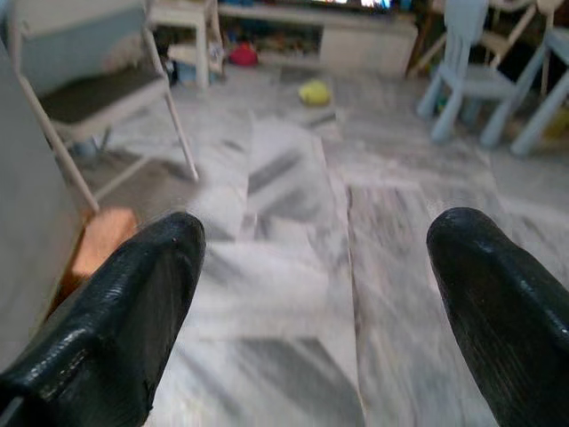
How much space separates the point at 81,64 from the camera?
0.895 meters

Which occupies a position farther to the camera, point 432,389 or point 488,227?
point 432,389

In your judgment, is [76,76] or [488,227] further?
[76,76]

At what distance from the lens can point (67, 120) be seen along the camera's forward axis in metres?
0.828

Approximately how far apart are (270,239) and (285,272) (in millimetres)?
135

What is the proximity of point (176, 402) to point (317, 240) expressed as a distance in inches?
23.49

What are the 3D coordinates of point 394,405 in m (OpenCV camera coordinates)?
(0.246, 0.434, 0.807)

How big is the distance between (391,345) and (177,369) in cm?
51.9

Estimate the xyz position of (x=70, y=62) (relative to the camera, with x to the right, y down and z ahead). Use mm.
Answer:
(-507, -350, 861)

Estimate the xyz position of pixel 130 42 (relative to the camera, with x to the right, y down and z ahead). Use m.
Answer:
(-0.421, -0.459, 0.991)

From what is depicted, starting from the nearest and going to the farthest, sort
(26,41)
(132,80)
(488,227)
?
(488,227)
(26,41)
(132,80)

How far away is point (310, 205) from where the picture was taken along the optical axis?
4.182 feet

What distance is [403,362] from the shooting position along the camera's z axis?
88.0 centimetres

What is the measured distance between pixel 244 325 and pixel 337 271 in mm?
317

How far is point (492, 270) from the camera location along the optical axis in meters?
0.074

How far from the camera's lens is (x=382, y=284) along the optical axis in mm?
1048

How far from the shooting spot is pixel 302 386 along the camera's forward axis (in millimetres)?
822

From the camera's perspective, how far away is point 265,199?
1.278m

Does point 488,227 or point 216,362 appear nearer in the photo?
point 488,227

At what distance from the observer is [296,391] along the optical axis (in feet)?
2.662

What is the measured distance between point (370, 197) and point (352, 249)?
0.928 feet

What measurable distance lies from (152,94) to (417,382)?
3.313 feet

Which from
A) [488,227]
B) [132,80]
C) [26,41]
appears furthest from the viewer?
[132,80]
